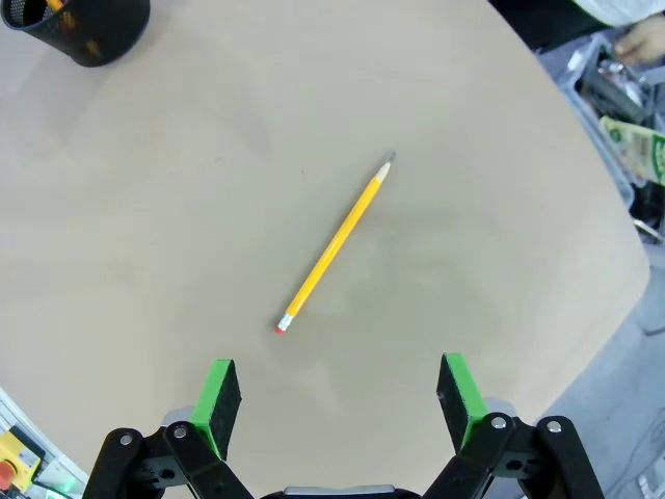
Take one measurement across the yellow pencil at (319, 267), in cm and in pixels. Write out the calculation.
Physical size ≈ 16.0 cm
Endpoints: (277, 333), (394, 154)
Size in the image = sqrt((394 - 277)^2 + (333 - 154)^2) = 214 px
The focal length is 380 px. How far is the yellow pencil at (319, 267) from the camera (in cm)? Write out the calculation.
Distance = focal length * physical size / size in the image = 380 * 16.0 / 214 = 28.4 cm
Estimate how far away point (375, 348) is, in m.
0.30
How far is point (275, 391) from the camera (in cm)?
29.4
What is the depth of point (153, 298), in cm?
27.1
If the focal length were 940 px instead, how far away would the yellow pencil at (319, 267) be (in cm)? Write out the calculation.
Distance = focal length * physical size / size in the image = 940 * 16.0 / 214 = 70.3 cm
